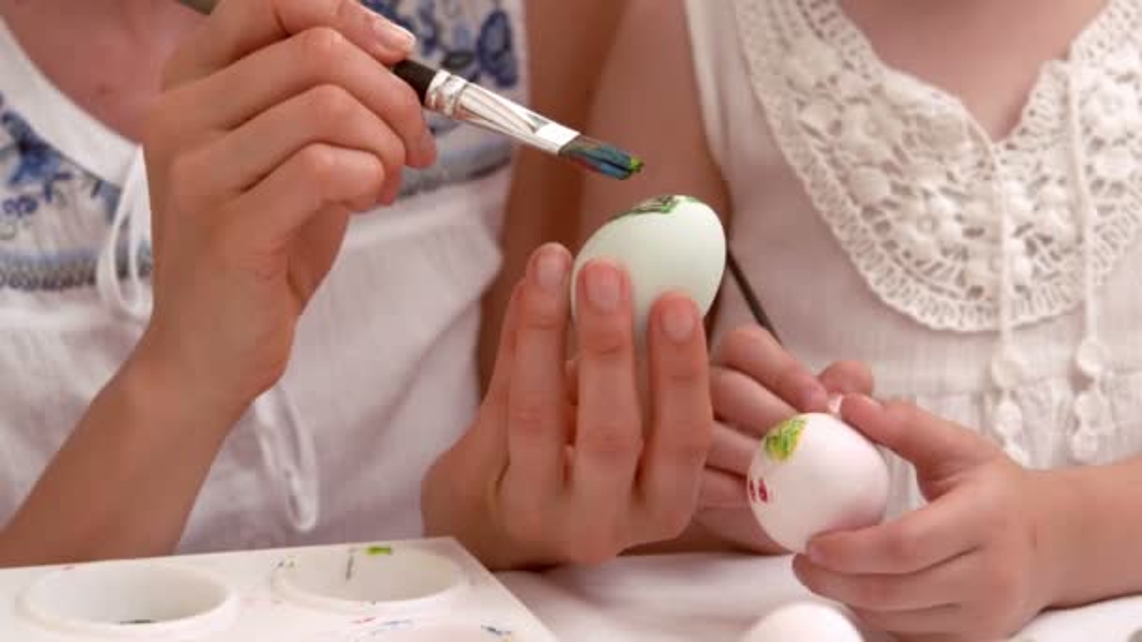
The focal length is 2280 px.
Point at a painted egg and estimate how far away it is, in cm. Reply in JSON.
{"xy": [662, 252], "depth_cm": 72.2}
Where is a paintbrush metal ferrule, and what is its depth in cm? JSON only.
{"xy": [494, 113], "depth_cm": 72.3}
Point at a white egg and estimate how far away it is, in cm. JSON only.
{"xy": [816, 479], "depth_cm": 71.1}
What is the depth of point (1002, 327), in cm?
87.8
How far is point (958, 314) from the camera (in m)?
0.885
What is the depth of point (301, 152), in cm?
72.9
